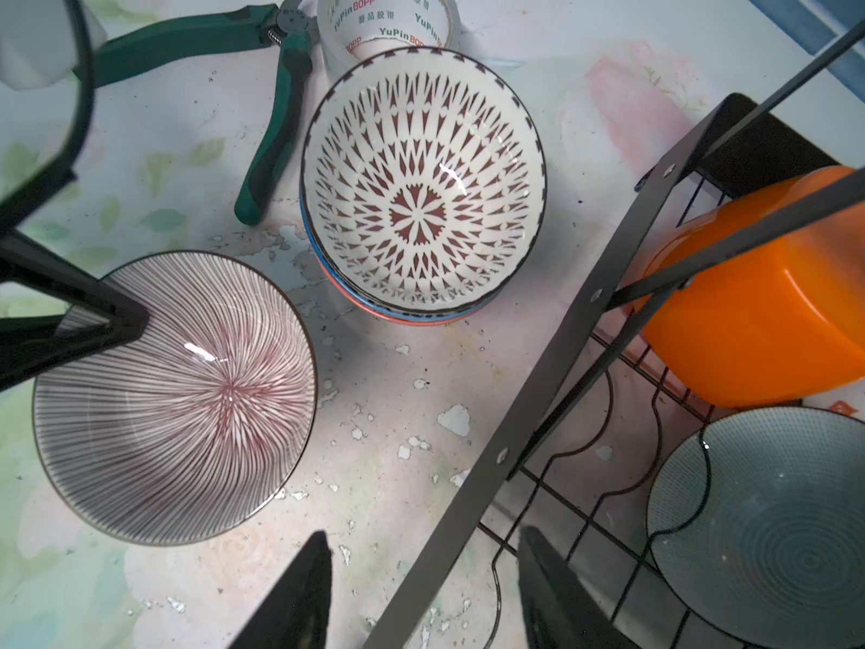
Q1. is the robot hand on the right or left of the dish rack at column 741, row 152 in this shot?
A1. left

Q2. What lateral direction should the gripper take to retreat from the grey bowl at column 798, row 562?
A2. left

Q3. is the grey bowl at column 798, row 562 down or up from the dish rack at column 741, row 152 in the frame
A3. down

